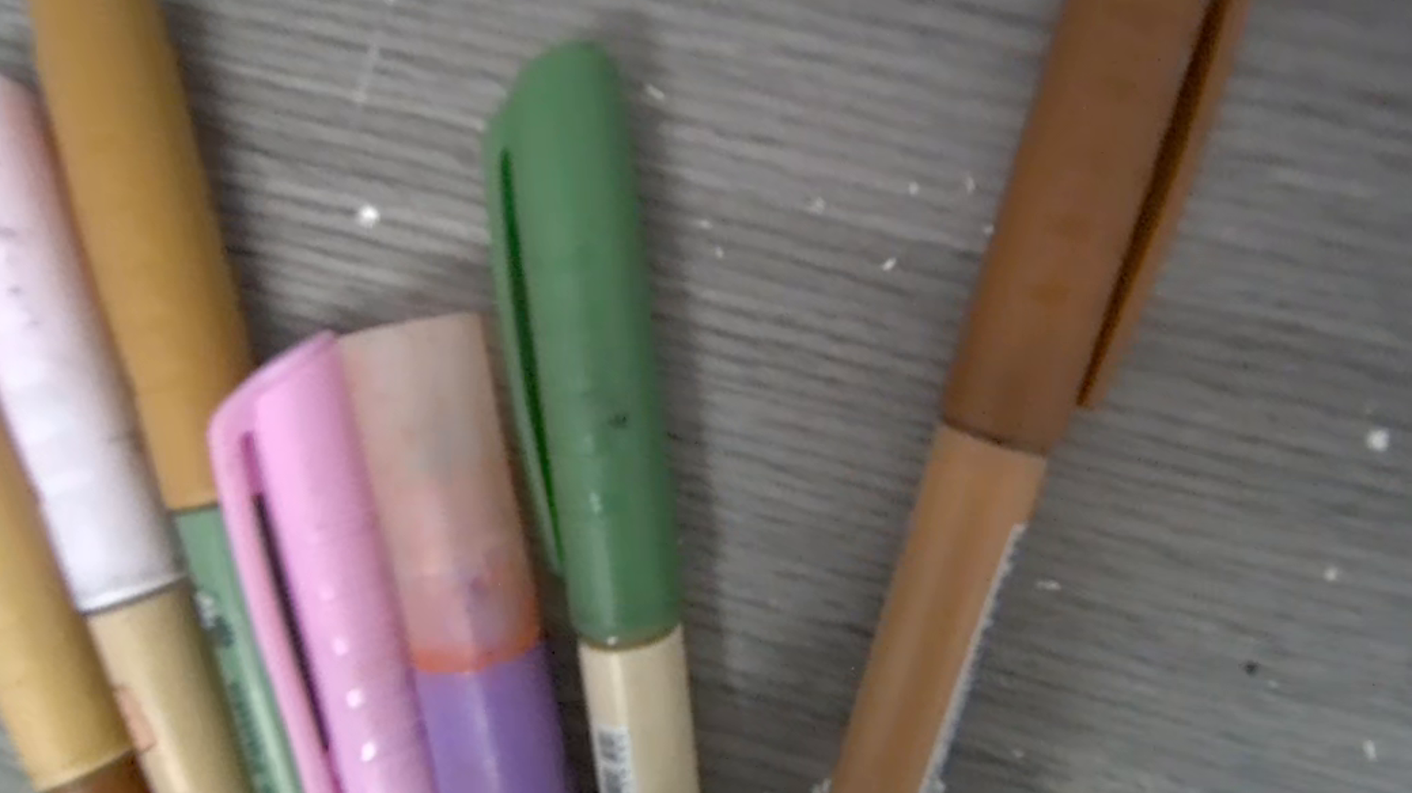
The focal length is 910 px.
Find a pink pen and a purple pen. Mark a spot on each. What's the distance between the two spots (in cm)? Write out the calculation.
Pink pen: at (283, 439), depth ≈ 9.7 cm
Purple pen: at (436, 462), depth ≈ 9.8 cm
Difference in the image plane ≈ 1.6 cm
Depth difference = 9.8 - 9.7 = 0.1 cm
Total distance = sqrt(difference in the image plane^2 + depth difference^2) = sqrt(1.6^2 + 0.1^2) = 1.6 cm
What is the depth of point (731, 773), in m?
0.11
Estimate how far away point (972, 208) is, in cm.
9.7
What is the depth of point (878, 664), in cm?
9.4
